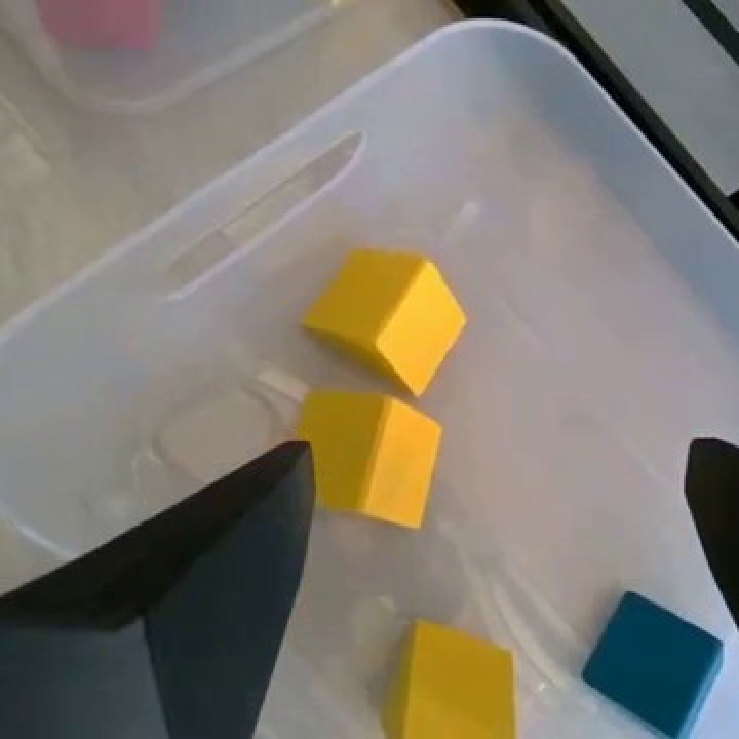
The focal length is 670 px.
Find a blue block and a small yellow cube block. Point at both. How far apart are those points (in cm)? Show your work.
Blue block: pixel (655, 659), depth ≈ 19.5 cm
Small yellow cube block: pixel (372, 438), depth ≈ 17.7 cm
Offset across the image ≈ 10.5 cm
Depth offset = 19.5 - 17.7 = 1.8 cm
Distance = √(offset across the image² + depth offset²) = √(10.5² + 1.8²) = 10.7 cm
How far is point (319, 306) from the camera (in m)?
0.203
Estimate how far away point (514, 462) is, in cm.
21.2
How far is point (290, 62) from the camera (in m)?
0.224
